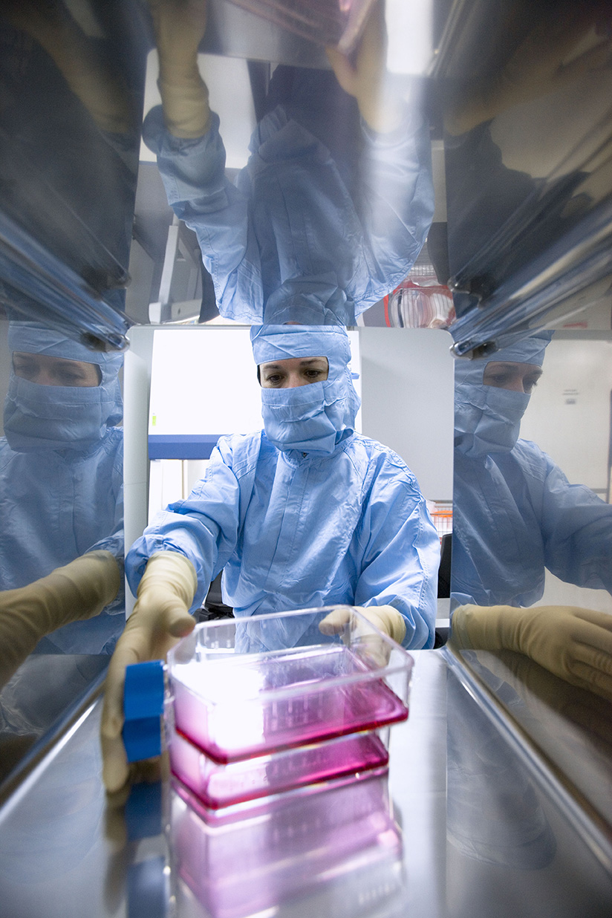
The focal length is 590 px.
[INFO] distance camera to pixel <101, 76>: 32.6 centimetres
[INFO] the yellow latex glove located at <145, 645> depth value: 51.7 centimetres
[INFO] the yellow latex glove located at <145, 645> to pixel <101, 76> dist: 42.3 centimetres
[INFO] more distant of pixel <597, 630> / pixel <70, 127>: Pixel <597, 630>
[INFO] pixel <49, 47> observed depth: 31.2 centimetres
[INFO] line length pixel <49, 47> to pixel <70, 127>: 4.4 centimetres
